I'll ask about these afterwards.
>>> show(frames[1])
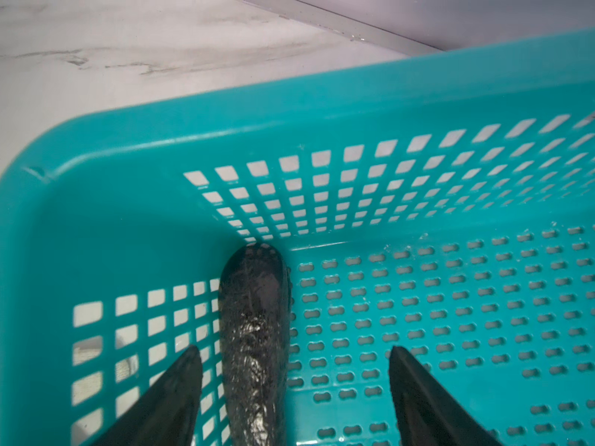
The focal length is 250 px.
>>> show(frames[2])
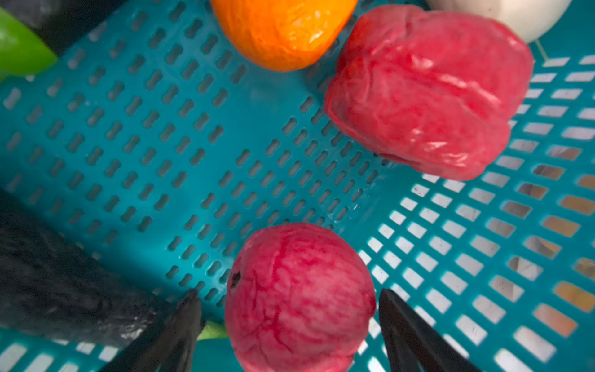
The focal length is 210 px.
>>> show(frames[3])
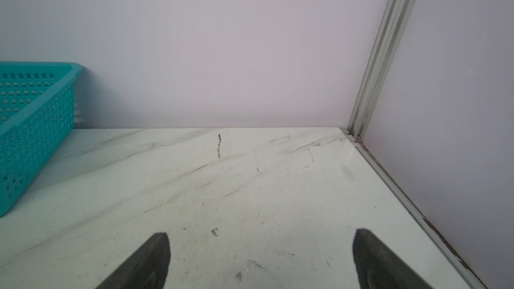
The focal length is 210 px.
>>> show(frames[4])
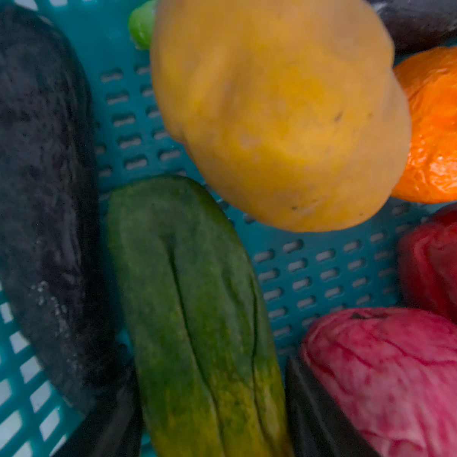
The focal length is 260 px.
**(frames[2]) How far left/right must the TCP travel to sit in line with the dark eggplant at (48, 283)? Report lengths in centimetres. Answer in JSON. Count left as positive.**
{"left_cm": 11.0}

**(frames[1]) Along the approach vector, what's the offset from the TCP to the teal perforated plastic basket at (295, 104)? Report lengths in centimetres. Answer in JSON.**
{"value_cm": 1.2}

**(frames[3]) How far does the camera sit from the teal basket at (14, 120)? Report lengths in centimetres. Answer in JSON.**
{"value_cm": 22.7}

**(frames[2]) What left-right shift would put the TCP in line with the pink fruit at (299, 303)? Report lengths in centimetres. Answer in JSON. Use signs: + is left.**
{"left_cm": -0.3}

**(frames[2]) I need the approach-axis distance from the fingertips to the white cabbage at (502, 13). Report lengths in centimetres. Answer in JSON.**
{"value_cm": 5.8}

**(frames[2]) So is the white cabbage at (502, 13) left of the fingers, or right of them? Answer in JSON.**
{"value": "right"}

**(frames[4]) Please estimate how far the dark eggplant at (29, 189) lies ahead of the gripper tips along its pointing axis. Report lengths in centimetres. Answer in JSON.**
{"value_cm": 1.1}

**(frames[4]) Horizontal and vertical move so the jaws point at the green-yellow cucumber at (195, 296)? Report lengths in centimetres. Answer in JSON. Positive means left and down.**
{"left_cm": 0.6, "down_cm": -3.6}

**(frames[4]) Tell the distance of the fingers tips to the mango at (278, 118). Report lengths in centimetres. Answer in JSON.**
{"value_cm": 8.3}

